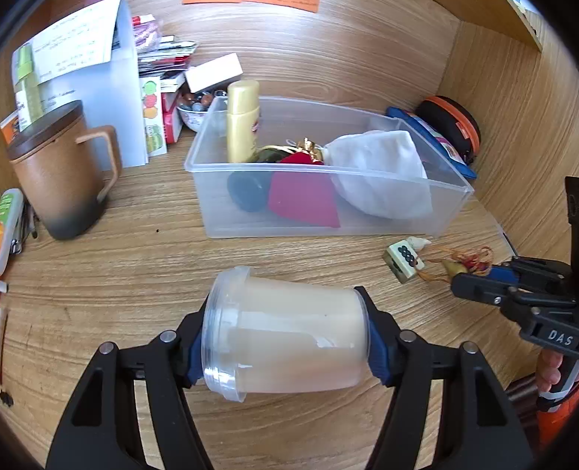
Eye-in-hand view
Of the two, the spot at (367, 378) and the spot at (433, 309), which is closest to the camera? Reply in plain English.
The spot at (367, 378), I think.
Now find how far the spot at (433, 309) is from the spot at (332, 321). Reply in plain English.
Around 14.6 cm.
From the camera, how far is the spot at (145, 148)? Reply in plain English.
I'd estimate 22.9 cm.
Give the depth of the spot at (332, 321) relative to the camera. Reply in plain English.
The camera is 8.5 cm from the spot at (332, 321).
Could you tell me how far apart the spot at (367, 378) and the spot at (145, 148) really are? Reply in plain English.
Roughly 32.9 cm.
